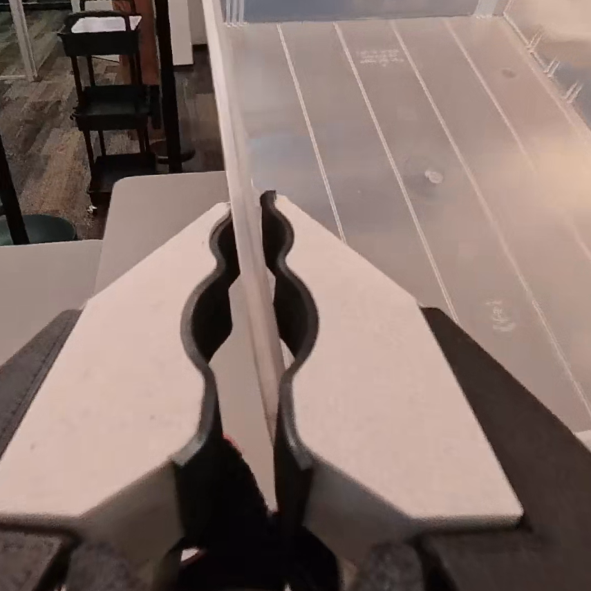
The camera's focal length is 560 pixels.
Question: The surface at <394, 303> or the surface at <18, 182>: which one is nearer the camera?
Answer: The surface at <394, 303>.

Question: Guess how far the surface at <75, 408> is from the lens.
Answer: 7.5 cm.

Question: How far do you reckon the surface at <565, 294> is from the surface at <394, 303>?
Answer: 16.5 cm.

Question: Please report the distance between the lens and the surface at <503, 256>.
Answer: 24.4 cm.

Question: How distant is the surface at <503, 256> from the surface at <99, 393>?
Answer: 20.4 cm.

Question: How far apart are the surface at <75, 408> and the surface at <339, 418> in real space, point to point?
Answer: 3.6 cm.

